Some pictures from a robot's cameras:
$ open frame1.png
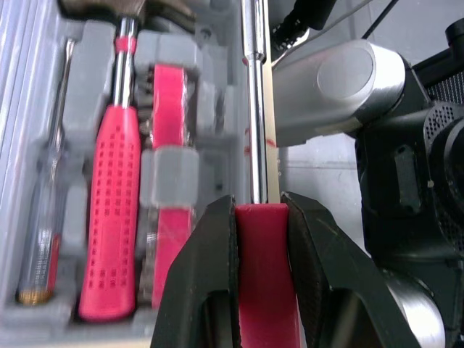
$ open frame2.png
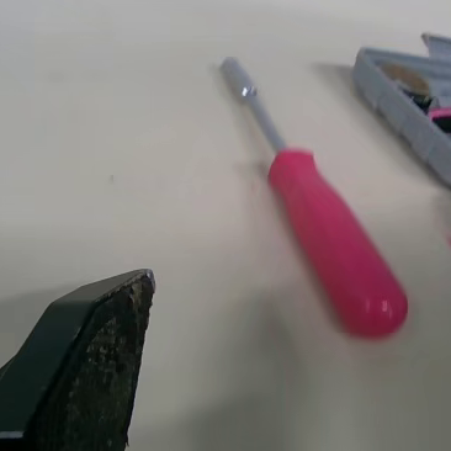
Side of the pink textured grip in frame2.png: right.
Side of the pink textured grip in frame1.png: left.
